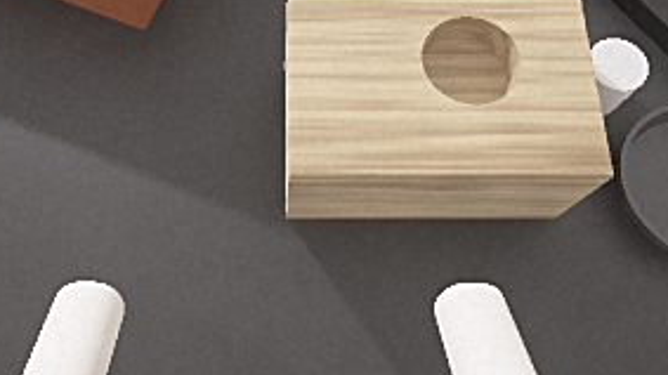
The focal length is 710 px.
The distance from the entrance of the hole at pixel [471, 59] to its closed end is 1.4 cm.
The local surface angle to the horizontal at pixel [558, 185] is 89 degrees.
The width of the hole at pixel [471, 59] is 3.0 cm.
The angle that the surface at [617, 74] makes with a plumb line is 89 degrees.
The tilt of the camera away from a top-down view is 18 degrees.
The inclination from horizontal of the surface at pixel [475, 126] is 0 degrees.
